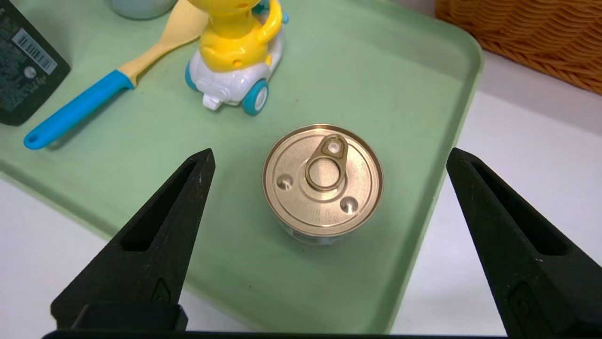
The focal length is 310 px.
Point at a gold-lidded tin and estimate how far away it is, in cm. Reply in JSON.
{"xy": [322, 170], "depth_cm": 17.1}
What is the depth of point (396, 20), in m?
0.26
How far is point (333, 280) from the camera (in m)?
0.18
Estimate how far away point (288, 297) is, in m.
0.18
